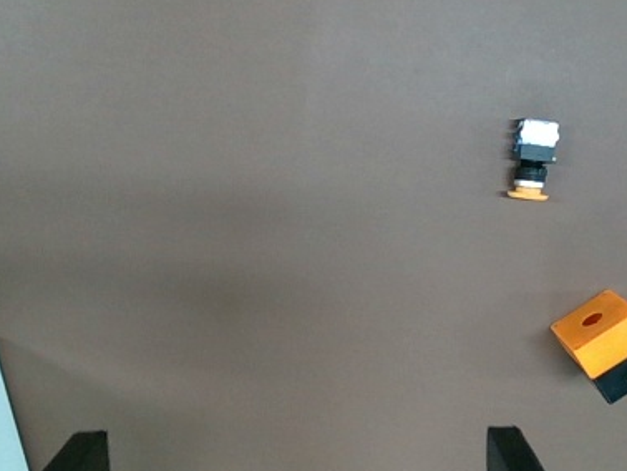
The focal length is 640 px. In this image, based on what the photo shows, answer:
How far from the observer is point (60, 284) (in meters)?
0.68

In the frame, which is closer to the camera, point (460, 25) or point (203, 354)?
point (460, 25)

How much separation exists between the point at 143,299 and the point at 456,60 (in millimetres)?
401

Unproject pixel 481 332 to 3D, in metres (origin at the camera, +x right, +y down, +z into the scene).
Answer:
(0.175, 0.100, 0.664)

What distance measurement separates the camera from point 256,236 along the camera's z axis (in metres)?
0.66

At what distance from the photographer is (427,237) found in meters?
0.65

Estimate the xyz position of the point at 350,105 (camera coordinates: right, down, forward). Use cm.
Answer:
(3.7, -12.9, 62.9)

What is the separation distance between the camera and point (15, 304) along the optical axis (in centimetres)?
69.1

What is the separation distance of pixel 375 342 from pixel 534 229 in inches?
7.88

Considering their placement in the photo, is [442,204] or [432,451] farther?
[432,451]

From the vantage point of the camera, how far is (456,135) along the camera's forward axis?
62.7 cm

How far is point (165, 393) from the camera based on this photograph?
0.70 meters

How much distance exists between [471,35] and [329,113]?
158mm

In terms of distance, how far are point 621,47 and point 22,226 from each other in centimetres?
62.8

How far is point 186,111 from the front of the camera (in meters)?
0.64

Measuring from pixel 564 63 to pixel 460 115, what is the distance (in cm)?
11.2

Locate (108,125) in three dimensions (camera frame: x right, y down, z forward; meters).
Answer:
(-0.205, -0.111, 0.648)

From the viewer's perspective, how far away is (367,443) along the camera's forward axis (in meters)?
0.70

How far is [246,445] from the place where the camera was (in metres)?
0.71

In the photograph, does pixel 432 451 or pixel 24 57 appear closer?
pixel 24 57

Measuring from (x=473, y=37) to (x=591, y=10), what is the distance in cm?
11.5
